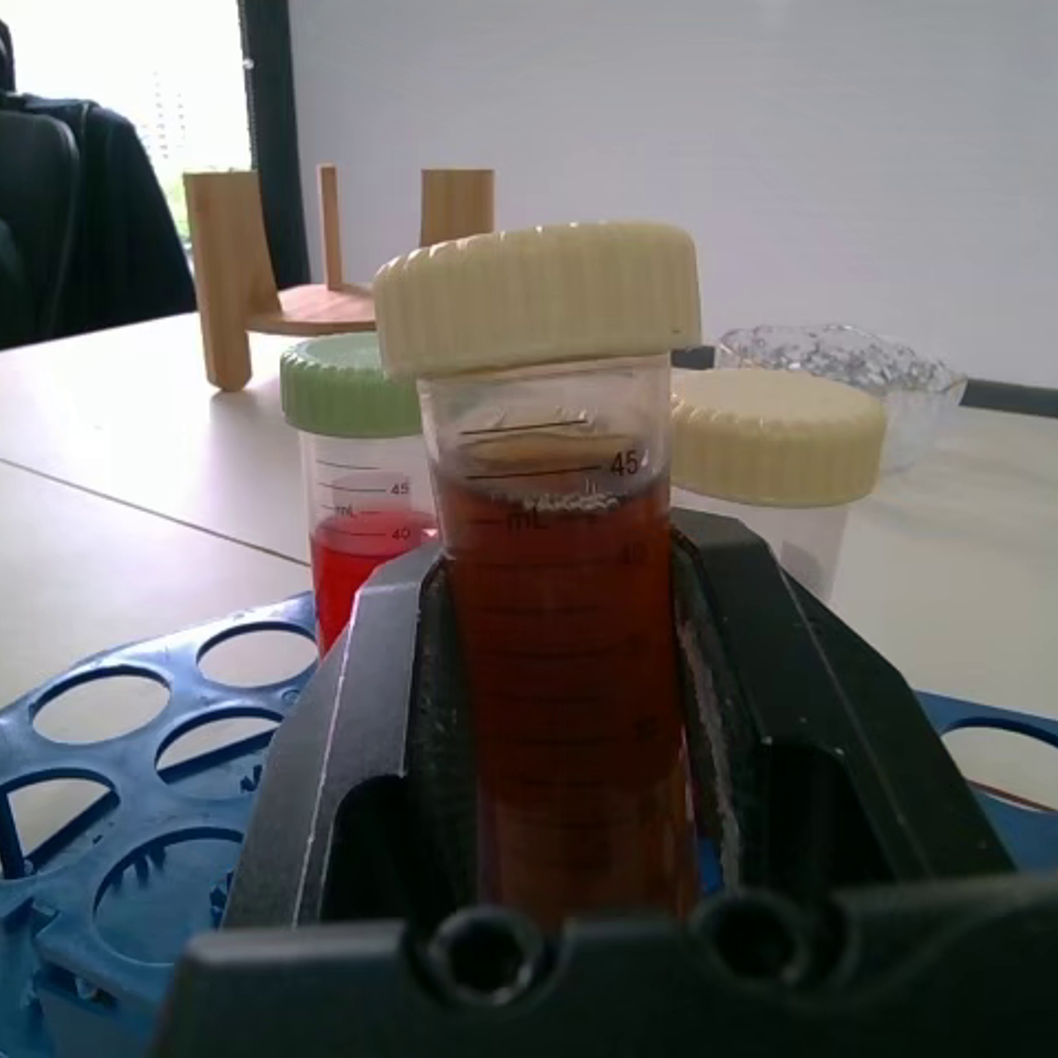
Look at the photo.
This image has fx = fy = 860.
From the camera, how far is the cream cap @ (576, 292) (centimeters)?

From where the picture was taken, the cream cap @ (576, 292) is about 7.6 cm away.

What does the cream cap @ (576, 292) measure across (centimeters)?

Width-wise, the cream cap @ (576, 292) comes in at 1.1 cm.

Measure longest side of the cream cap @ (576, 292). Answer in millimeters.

At its longest, the cream cap @ (576, 292) measures roughly 31 mm.

